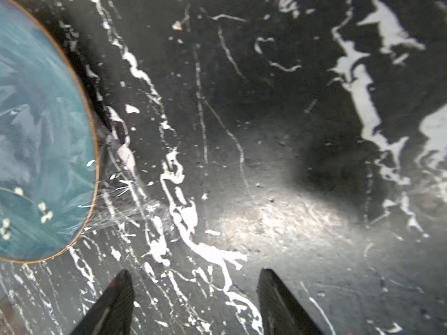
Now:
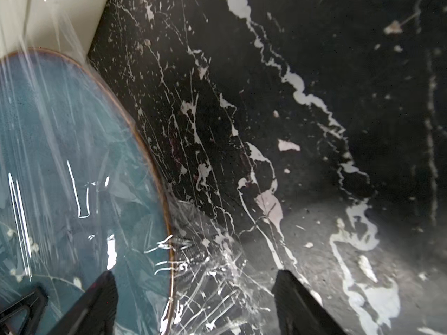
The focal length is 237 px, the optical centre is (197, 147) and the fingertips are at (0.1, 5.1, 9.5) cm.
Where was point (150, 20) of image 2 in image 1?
out of view
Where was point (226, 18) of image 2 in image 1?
[83, 0]
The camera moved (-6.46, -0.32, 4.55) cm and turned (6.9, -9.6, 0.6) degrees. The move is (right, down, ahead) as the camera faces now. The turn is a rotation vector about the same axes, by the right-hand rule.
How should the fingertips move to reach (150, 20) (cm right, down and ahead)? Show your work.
Match in image 1: out of view, so can't triangulate
Depth by eye ≈ 16.8 cm
Right of the camera ≈ -3.3 cm
Down from the camera ≈ -8.4 cm
Offset = (right, down, depth) - fingertips = (-3.3, -8.4, 16.8) - (0.1, 5.1, 9.5) = (-3.4, -13.5, 7.3) cm
Between the fingers? no
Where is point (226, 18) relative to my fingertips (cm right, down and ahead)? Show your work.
Match in image 1: (83, 0)
Lens distortion: small
Corrected for the turn = (83, 0) rotated by (-6.9, 9.6, -0.6) degrees = (133, 45)
Shift in x = 133 - 226 = -93 px
Pixels from centre = 133 - 197 = -64 px
Depth = (focal length · move right - pixels from centre · move ahead) / shift = (237 · (-6.46) - (-64) · 4.55) / (-93) = (-1531.02 - (-291.2)) / (-93) = -1239.82 / (-93) = 13.3 cm
Right of the camera ≈ 1.6 cm
Down from the camera ≈ -6.8 cm
Offset = (right, down, depth) - fingertips = (1.6, -6.8, 13.3) - (0.1, 5.1, 9.5) = (1.5, -11.9, 3.8) cm
Between the fingers? no
